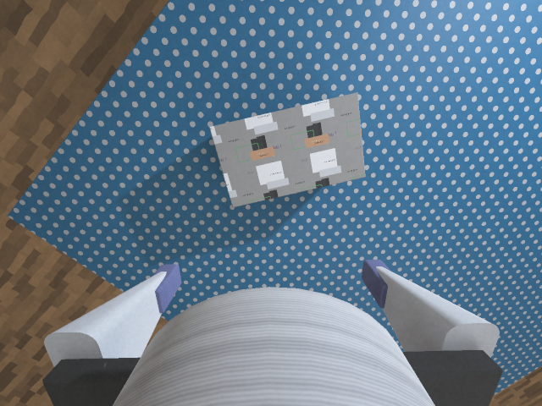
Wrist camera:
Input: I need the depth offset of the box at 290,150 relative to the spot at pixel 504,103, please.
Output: -7.8 cm
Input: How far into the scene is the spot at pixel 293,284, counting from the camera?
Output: 41.3 cm
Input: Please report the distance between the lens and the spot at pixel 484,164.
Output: 36.6 cm
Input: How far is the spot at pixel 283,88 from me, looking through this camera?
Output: 31.5 cm
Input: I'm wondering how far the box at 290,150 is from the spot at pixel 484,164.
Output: 35.6 cm
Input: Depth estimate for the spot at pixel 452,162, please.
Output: 36.2 cm
